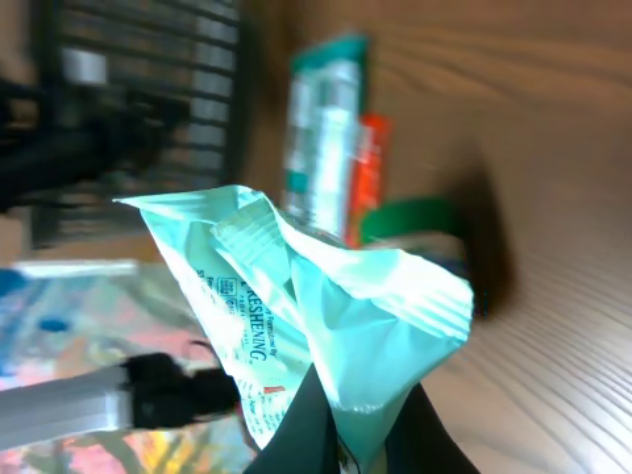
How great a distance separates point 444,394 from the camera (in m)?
0.294

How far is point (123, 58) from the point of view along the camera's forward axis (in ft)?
1.752

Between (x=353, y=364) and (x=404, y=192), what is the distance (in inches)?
10.64

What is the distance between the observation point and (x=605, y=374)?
0.197 metres

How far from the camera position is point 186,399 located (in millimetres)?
549

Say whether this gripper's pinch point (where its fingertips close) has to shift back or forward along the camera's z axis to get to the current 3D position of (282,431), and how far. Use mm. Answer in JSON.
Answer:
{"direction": "back", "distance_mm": 31}

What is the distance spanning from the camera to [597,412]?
200 millimetres

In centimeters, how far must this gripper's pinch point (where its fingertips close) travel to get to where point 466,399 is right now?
21.7

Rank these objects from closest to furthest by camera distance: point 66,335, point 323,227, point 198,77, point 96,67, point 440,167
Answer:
point 440,167, point 323,227, point 96,67, point 198,77, point 66,335

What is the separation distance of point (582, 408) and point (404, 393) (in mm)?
192

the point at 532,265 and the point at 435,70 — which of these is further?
the point at 435,70

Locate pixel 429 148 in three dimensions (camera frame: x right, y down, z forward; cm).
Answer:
(8.4, -6.6, 30.9)

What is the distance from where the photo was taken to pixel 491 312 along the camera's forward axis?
25.8 centimetres

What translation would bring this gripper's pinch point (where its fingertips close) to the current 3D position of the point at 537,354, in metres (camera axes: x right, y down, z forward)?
(0.117, 0.032, 0.135)

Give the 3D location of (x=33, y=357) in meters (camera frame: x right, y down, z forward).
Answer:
(-0.656, 0.282, 1.054)

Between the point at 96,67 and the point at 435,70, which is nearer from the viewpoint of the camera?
the point at 435,70

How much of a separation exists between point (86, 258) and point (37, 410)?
59.6cm

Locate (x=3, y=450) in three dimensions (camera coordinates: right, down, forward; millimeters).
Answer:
(-321, 221, 470)

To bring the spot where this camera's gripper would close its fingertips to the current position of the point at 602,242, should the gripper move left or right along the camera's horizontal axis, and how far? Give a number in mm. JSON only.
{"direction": "right", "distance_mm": 133}

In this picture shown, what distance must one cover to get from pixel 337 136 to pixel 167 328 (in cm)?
93.8

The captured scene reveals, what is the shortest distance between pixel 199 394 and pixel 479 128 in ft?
1.551

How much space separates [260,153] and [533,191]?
44.1 cm

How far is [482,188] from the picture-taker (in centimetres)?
26.6

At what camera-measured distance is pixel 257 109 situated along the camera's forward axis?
2.046 ft

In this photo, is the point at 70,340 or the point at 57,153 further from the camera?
the point at 70,340

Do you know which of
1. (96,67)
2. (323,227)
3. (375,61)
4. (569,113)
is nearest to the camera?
(569,113)

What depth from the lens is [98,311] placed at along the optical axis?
1.089 m
